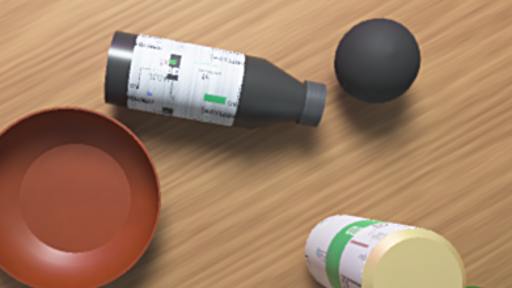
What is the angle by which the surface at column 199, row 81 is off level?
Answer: Roughly 8°.
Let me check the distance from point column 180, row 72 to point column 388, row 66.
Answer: Roughly 13.1 cm.
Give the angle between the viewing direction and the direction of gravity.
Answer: Roughly 9°.
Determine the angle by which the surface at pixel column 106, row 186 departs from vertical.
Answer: Roughly 90°.
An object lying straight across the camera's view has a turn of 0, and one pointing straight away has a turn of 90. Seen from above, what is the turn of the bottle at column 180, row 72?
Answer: Roughly 9°.
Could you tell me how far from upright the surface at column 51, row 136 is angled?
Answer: Roughly 56°.
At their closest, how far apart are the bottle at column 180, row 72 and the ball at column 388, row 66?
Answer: Roughly 1.0 cm.
